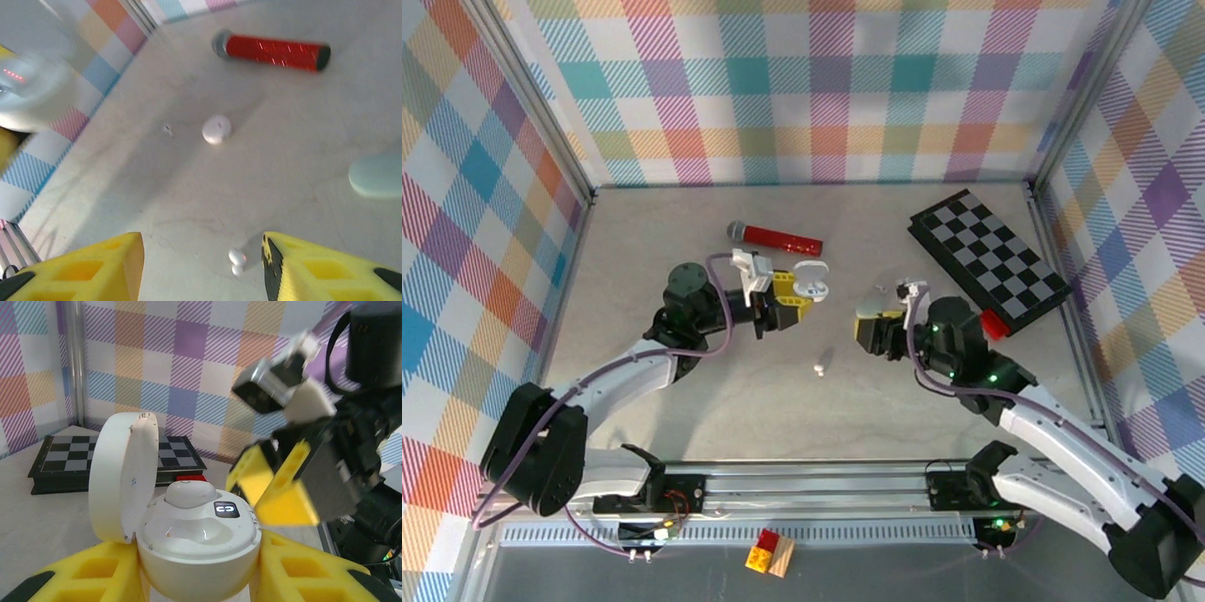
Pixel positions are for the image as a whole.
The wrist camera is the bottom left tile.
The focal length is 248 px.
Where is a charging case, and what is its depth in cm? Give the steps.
Pixel: (198, 539)
Edges: (95, 446), (243, 587)
Size in the image = √((243 − 95)² + (587 − 446)²) = 204 px
Real size ≈ 5.5 cm
Distance = focal length × real size ÷ size in the image = 248 × 5.5 ÷ 204 = 6.7 cm
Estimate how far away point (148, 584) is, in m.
0.077
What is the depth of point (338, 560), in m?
0.064
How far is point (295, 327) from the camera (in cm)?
59.4
